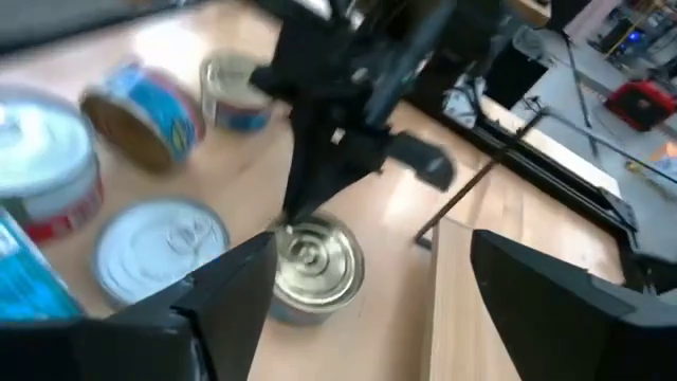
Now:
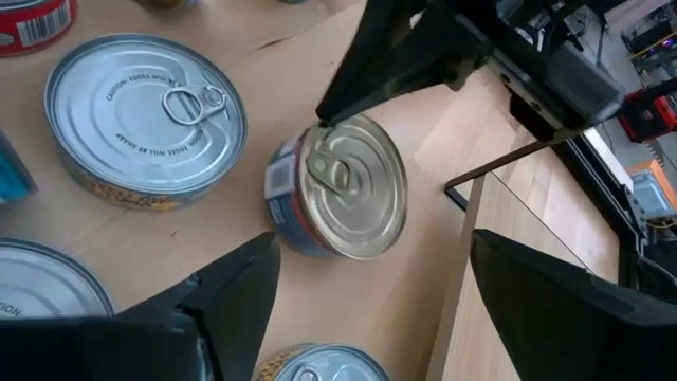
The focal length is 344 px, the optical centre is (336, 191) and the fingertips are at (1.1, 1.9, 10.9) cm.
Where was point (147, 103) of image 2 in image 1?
[157, 244]
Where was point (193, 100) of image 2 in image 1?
[188, 232]
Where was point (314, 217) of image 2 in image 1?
[284, 292]
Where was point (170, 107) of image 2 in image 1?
[173, 242]
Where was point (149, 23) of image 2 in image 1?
[153, 185]
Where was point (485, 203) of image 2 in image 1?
[443, 245]
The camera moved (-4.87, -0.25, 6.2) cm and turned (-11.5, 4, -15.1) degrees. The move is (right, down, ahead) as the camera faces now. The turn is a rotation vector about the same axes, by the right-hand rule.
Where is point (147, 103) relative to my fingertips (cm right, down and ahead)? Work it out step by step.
In image 1: (157, 244)
Lens distortion: small, but the parallax is too slight for a reliable depth
Estimated depth ~ 16.6 cm
Right of the camera = (x - centre x) * depth / focal length = (147 - 336) * 16.6 / 344 = -9.1 cm
Down from the camera = (y - centre y) * depth / focal length = (103 - 191) * 16.6 / 344 = -4.2 cm
Offset = (right, down, depth) - fingertips = (-9.1, -4.2, 16.6) - (1.1, 1.9, 10.9) = (-10.2, -6.1, 5.7) cm
Between the fingers? no
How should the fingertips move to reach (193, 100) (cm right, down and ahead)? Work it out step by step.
In image 1: (188, 232)
Lens distortion: small
Corrected for the turn = (188, 232) rotated by (11.5, -4, 15.1) degrees = (161, 119)
Shift in x = 161 - 193 = -32 px
Pixels from centre = 161 - 336 = -175 px
Depth = (focal length * move right - pixels from centre * move ahead) / shift = (344 * (-4.87) - (-175) * 6.2) / (-32) = (-1675.28 - (-1085)) / (-32) = -590.28 / (-32) = 18.4 cm
Right of the camera = (x - centre x) * depth / focal length = (193 - 336) * 18.4 / 344 = -7.6 cm
Down from the camera = (y - centre y) * depth / focal length = (100 - 191) * 18.4 / 344 = -4.9 cm
Offset = (right, down, depth) - fingertips = (-7.6, -4.9, 18.4) - (1.1, 1.9, 10.9) = (-8.7, -6.8, 7.5) cm
Between the fingers? no
